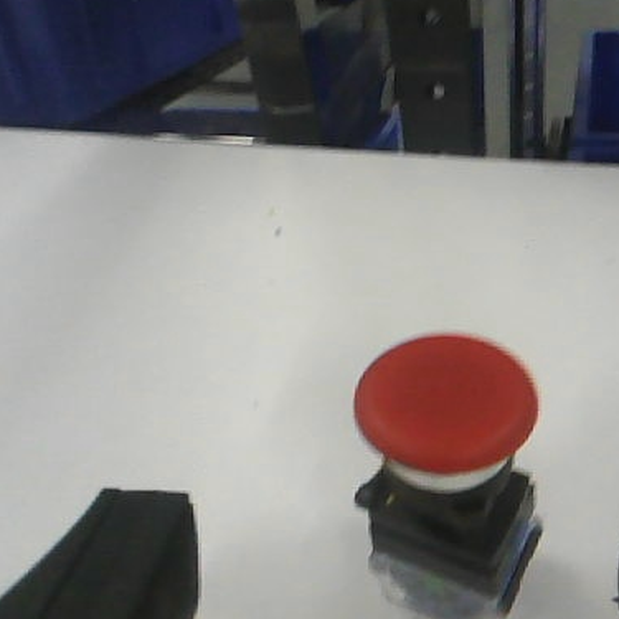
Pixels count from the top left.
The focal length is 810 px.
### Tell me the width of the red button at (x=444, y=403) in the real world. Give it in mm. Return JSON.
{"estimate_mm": 33}

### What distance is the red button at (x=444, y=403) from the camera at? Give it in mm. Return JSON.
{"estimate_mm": 147}

